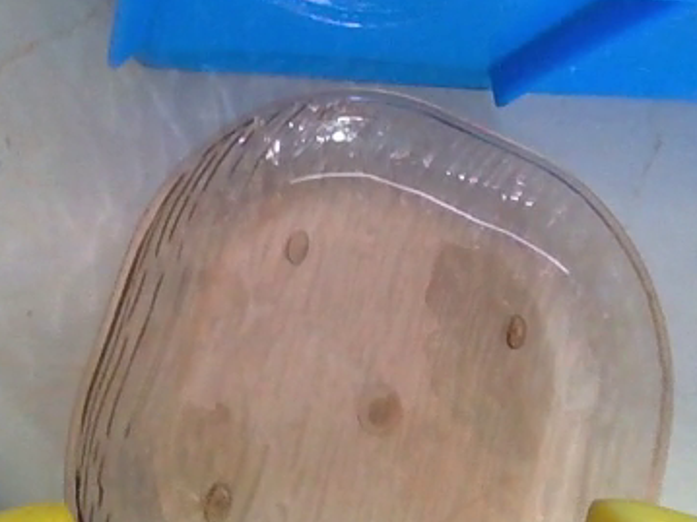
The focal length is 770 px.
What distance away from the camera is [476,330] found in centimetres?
20.5

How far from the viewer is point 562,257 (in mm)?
219

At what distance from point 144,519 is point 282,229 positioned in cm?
7.4

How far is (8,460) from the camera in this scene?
0.520 ft

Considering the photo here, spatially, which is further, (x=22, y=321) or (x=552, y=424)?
(x=552, y=424)

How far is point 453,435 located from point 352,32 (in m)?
0.104

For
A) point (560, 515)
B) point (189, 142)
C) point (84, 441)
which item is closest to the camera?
point (84, 441)

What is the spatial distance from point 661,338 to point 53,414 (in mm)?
167

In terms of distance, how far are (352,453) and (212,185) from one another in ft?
0.242

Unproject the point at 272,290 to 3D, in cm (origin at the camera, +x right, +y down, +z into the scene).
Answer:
(-1.9, 0.7, 18.5)

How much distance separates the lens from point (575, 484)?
0.695 feet

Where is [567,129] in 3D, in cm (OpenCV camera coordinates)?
(6.4, -3.9, 22.6)

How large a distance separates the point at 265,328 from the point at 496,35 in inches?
3.40

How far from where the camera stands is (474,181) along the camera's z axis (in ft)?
0.681

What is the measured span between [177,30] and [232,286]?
0.060m

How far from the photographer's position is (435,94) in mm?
210

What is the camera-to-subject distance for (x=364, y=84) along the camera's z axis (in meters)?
0.203

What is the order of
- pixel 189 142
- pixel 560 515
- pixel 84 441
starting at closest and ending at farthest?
1. pixel 84 441
2. pixel 189 142
3. pixel 560 515

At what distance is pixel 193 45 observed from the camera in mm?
167

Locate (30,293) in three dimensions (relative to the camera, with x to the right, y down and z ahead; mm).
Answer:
(-70, 7, 164)

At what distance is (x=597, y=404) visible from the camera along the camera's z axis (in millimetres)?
218

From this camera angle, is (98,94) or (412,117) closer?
(98,94)

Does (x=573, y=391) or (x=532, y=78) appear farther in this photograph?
(x=573, y=391)
